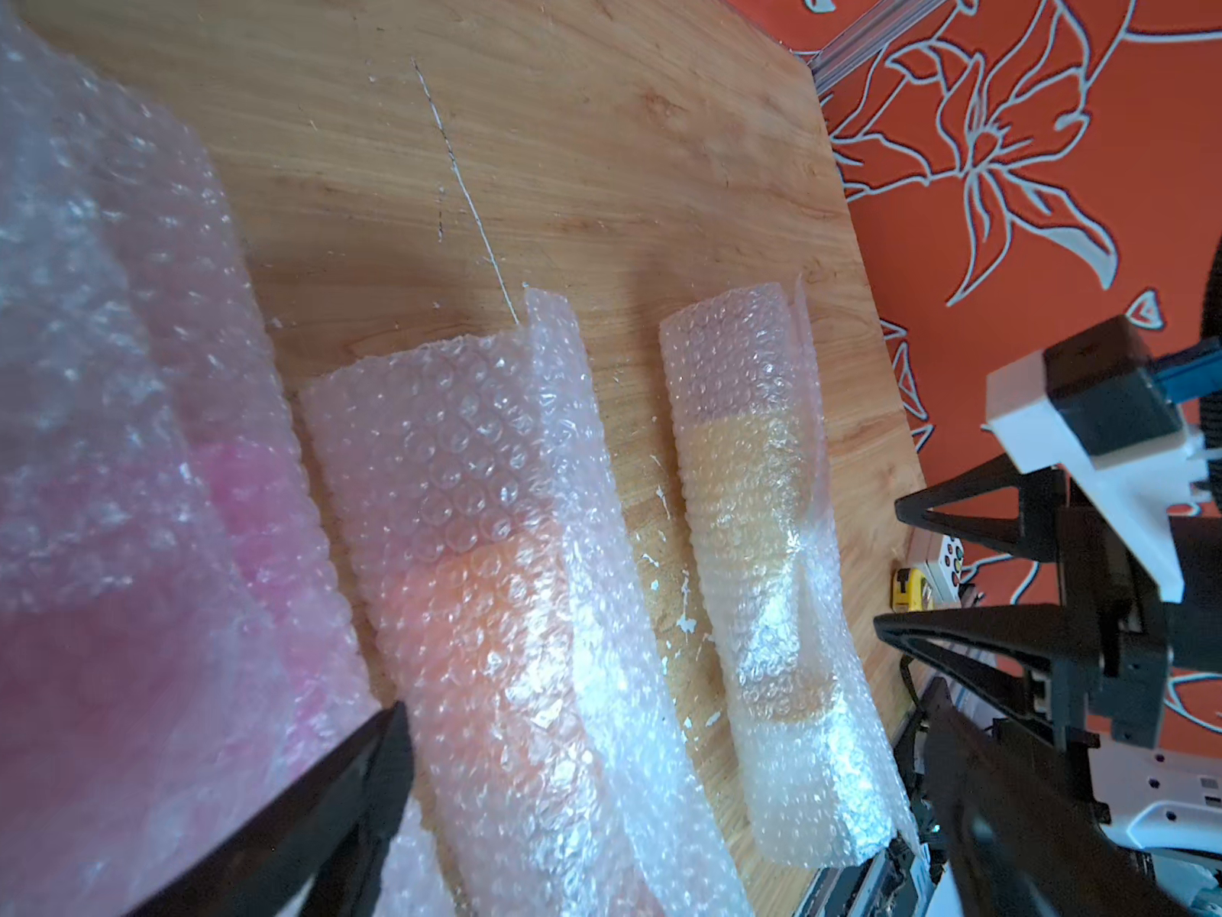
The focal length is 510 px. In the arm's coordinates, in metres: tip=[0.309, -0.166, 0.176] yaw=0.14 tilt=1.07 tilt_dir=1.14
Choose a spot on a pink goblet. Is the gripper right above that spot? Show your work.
Pink goblet: at (86, 674)
Where the gripper would land: (454, 703)
Error right in the image ≈ -0.079 m
Error up in the image ≈ 0.010 m
Image right, in the arm's axes = (cos(yaw), sin(yaw)) = (cos(0.14), sin(0.14)) = (0.990, 0.140)
Image up, in the arm's axes = (-sin(yaw), cos(yaw)) = (-0.140, 0.990)
Move = error right × image right + error up × image up = -0.079 × (0.990, 0.140) + 0.010 × (-0.140, 0.990) = (-0.080, -0.001) m
New position = tip + move = (0.309, -0.166) + (-0.080, -0.001) = (0.229, -0.167) m
Distance to move = √((-0.080)² + (-0.001)²) = 0.080 m
Lined up (within 0.02 m)? 0.080 ≥ 0.02, so no
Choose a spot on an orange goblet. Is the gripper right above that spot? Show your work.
Orange goblet: at (476, 613)
Where the gripper would land: (454, 703)
Error right in the image ≈ -0.001 m
Error up in the image ≈ 0.024 m
Image right, in the arm's axes = (cos(yaw), sin(yaw)) = (cos(0.14), sin(0.14)) = (0.990, 0.140)
Image up, in the arm's axes = (-sin(yaw), cos(yaw)) = (-0.140, 0.990)
Move = error right × image right + error up × image up = -0.001 × (0.990, 0.140) + 0.024 × (-0.140, 0.990) = (-0.004, 0.024) m
New position = tip + move = (0.309, -0.166) + (-0.004, 0.024) = (0.305, -0.142) m
Distance to move = √((-0.004)² + 0.024²) = 0.024 m
Lined up (within 0.02 m)? 0.024 ≥ 0.02, so no
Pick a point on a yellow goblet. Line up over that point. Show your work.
Yellow goblet: at (747, 475)
Where the gripper would land: (454, 703)
Error right in the image ≈ 0.159 m
Error up in the image ≈ 0.103 m
Image right, in the arm's axes = (cos(yaw), sin(yaw)) = (cos(0.14), sin(0.14)) = (0.990, 0.140)
Image up, in the arm's axes = (-sin(yaw), cos(yaw)) = (-0.140, 0.990)
Move = error right × image right + error up × image up = 0.159 × (0.990, 0.140) + 0.103 × (-0.140, 0.990) = (0.143, 0.124) m
New position = tip + move = (0.309, -0.166) + (0.143, 0.124) = (0.452, -0.042) m
Distance to move = √(0.143² + 0.124²) = 0.189 m
Lined up already (within 0.02 m)? 0.189 ≥ 0.02, so no
